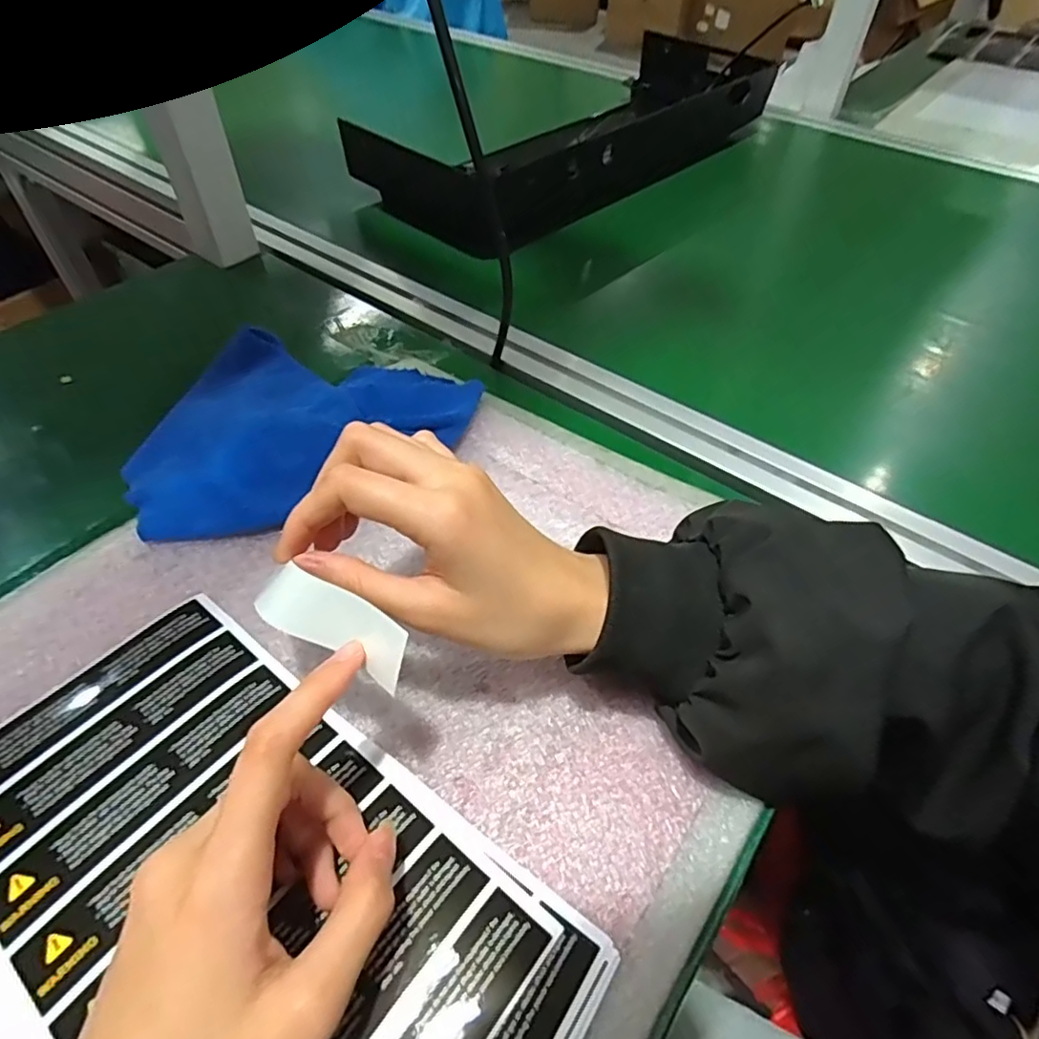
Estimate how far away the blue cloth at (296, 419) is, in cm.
39.3
